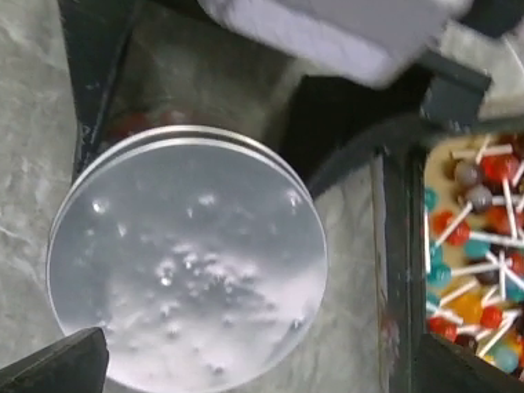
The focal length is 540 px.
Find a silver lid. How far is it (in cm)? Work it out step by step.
Location: (186, 250)
Edge pixels: (92, 164), (284, 356)
Size in the image = sqrt((284 - 92)^2 + (356 - 164)^2) = 272 px
True size: about 8.3 cm
Distance = focal length * true size / size in the image = 540 * 8.3 / 272 = 16.5 cm
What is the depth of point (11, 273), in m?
0.25
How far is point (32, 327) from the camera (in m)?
0.27
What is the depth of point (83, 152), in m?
0.20
